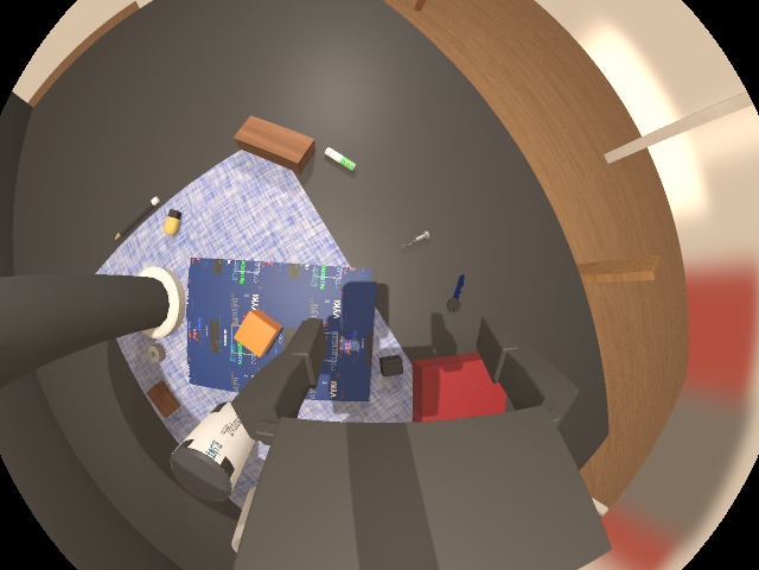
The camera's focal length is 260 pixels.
1. How far is the bolt from my fingertips? Round it.
About 0.20 meters from the bolt.
2. Operator question: is the box at x=454, y=388 on the right of the gripper? (Y/N)
Y
3. How much up or down, in end-effector terms, separates the jaws' aim from the battery? Round it.
Looks like 0.10 meters up.
4. For the cube at x=257, y=331, give the up-or-down offset from the gripper's boresight in the wrist image. Round it.
That's 0.05 meters down, gripper frame.
